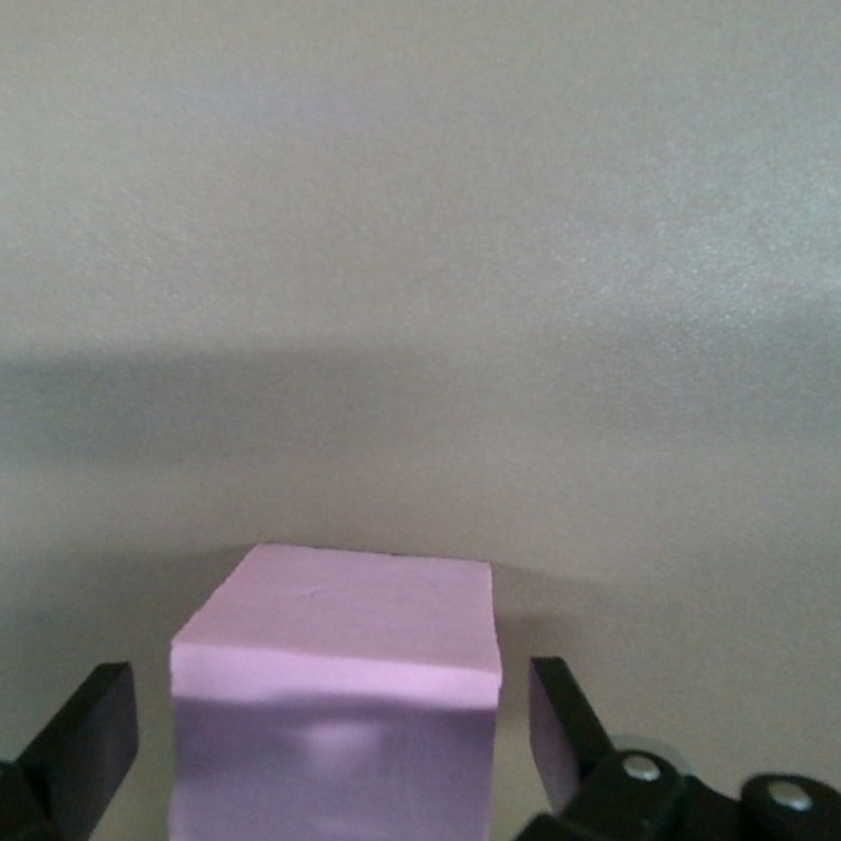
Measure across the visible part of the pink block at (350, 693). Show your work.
True span ≈ 6.1 cm
Edges: (172, 692), (496, 695)
Span in the image = √((496 − 172)² + (695 − 692)²) = 324 px
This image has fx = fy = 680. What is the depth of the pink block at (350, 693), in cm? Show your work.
Distance = focal length × true span / span in the image = 680 × 6.1 / 324 = 12.8 cm
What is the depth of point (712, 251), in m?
0.16
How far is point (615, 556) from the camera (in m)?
0.17
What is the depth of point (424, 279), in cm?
16.9
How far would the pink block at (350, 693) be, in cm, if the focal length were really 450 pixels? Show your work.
Distance = focal length × true span / span in the image = 450 × 6.1 / 324 = 8.5 cm
